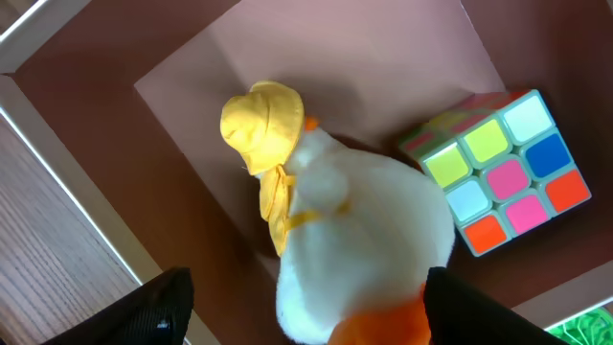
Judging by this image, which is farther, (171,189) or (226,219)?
(226,219)

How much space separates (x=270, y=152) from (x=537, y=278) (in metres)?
0.128

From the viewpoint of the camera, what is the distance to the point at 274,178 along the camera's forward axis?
0.153 m

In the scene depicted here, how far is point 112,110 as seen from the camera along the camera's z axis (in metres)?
0.168

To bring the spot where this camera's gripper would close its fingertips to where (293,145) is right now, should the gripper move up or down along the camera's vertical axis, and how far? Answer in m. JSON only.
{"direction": "up", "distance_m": 0.047}

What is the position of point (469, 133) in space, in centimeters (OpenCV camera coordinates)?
(7.2, -1.6, 13.4)

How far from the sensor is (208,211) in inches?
7.69

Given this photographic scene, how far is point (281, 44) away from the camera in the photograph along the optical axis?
0.184m

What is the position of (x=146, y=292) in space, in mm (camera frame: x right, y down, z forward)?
(-38, 29, 74)

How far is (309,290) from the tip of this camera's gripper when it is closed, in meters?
0.033

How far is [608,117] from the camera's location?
0.123 m

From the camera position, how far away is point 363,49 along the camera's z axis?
0.181 m

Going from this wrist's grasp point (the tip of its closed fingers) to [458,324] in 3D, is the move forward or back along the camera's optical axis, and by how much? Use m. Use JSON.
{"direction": "back", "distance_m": 0.021}

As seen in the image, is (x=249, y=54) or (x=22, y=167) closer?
(x=249, y=54)

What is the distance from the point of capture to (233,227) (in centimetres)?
20.9

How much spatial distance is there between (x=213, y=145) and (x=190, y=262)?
0.076 meters

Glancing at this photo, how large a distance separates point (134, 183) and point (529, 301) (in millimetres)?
184

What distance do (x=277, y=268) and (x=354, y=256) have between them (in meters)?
0.106

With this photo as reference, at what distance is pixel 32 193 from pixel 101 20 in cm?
16.3

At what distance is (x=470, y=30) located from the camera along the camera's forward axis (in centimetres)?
17.4

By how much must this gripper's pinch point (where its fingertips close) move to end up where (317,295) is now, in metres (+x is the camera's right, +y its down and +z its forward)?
(0.006, 0.014, 0.028)

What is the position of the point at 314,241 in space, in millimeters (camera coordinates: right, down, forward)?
(5, 30, 131)

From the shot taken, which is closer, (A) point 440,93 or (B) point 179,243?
(B) point 179,243

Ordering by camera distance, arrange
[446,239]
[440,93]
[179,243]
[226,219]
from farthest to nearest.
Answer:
[226,219]
[440,93]
[179,243]
[446,239]

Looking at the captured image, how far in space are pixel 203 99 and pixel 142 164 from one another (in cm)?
5.6

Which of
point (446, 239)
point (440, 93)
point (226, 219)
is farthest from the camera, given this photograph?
point (226, 219)

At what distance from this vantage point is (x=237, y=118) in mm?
145
